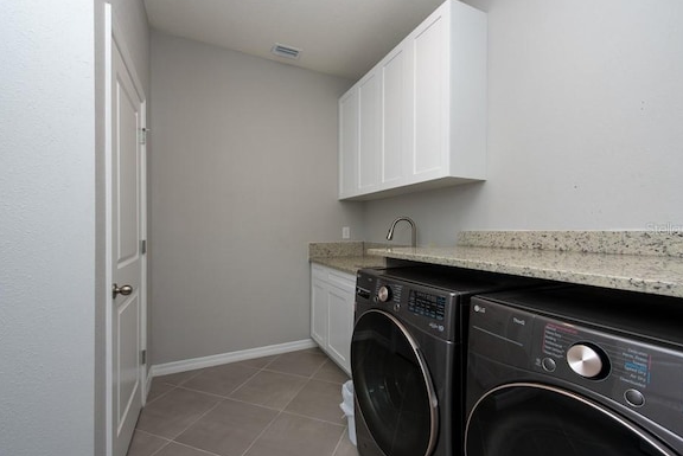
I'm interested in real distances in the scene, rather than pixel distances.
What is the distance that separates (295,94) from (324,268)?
62.4 inches

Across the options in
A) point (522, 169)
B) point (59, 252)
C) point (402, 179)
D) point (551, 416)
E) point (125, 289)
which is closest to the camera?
point (551, 416)

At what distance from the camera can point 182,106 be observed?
2.31 m

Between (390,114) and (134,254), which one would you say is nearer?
(134,254)

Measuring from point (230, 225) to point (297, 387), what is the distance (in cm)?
135

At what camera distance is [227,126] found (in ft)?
8.05

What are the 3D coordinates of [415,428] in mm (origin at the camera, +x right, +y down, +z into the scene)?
(254, 692, 1037)

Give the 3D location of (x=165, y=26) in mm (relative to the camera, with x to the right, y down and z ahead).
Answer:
(-1304, -1490, 2196)

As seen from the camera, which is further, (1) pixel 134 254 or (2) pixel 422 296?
(1) pixel 134 254

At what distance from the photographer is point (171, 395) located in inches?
78.1

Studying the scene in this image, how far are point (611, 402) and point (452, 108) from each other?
1.46 metres

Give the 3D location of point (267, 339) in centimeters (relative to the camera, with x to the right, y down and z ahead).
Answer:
(-65, 97, 261)

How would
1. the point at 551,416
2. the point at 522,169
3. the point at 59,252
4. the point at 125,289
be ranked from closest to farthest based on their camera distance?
the point at 551,416
the point at 59,252
the point at 125,289
the point at 522,169

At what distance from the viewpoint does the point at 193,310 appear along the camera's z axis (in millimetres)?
2350

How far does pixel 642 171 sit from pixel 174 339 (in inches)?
114

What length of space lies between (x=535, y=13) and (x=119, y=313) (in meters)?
2.44

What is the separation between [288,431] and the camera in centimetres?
163

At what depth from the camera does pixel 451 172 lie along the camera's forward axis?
1661mm

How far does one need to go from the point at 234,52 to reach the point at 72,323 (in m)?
2.35

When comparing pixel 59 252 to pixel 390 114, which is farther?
pixel 390 114

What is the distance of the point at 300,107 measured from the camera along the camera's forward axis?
8.92 ft

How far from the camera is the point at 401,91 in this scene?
6.47 feet

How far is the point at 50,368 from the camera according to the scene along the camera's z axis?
2.90 ft
